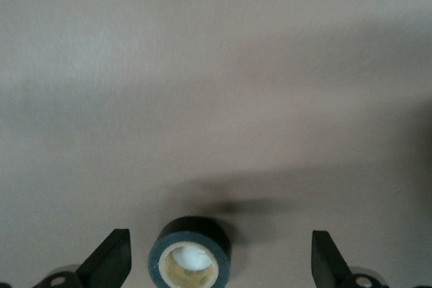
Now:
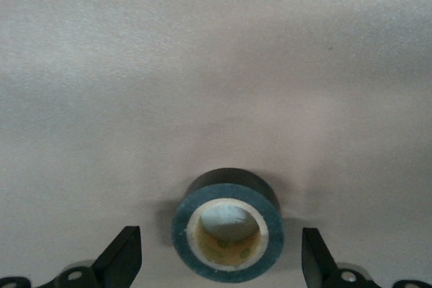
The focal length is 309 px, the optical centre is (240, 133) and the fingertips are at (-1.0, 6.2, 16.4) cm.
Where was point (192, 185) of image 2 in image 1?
[164, 229]
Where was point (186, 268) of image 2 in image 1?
out of view
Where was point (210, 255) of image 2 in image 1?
[177, 282]
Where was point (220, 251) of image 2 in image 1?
[185, 277]
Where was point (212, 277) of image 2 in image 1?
out of view
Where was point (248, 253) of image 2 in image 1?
[205, 280]
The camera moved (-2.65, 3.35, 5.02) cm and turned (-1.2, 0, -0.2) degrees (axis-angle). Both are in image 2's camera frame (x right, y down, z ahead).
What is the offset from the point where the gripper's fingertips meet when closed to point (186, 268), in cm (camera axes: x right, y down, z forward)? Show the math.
Match in image 1: out of view, so can't triangulate
Estimated depth ≈ 16.2 cm
Right of the camera = (x - centre x) × depth / focal length = (186 - 240) × 16.2 / 309 = -2.8 cm
Down from the camera = (y - centre y) × depth / focal length = (268 - 133) × 16.2 / 309 = 7.1 cm
Offset = (right, down, depth) - fingertips = (-2.8, 7.1, 16.2) - (-1.0, 6.2, 16.4) = (-1.8, 0.9, -0.2) cm
Between the fingers? yes
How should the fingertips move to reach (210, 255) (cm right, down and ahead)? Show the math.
Match in image 1: (177, 282)
Lens distortion: small
Without the rotation = (177, 282) rotated by (1.2, 0, 0.2) degrees = (177, 274)
Shift in x = 177 - 210 = -33 px
Pixels from centre = 177 - 240 = -63 px
Depth = (focal length × move right - pixels from centre × move ahead) / shift = (309 × (-2.65) - (-63) × 5.02) / (-33) = (-818.85 - (-316.26)) / (-33) = -502.59 / (-33) = 15.2 cm
Right of the camera = (x - centre x) × depth / focal length = (210 - 240) × 15.2 / 309 = -1.5 cm
Down from the camera = (y - centre y) × depth / focal length = (255 - 133) × 15.2 / 309 = 6.0 cm
Offset = (right, down, depth) - fingertips = (-1.5, 6.0, 15.2) - (-1.0, 6.2, 16.4) = (-0.5, -0.2, -1.2) cm
Between the fingers? yes
